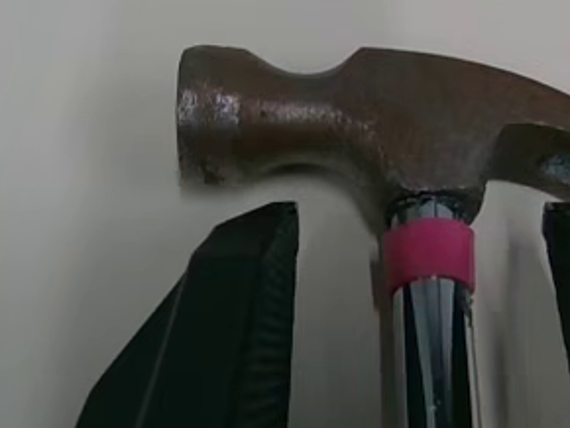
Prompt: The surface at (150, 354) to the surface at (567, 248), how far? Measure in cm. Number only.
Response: 4.9

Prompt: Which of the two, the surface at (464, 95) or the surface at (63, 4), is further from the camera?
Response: surface at (63, 4)

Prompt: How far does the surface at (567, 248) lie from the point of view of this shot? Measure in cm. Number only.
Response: 8.8

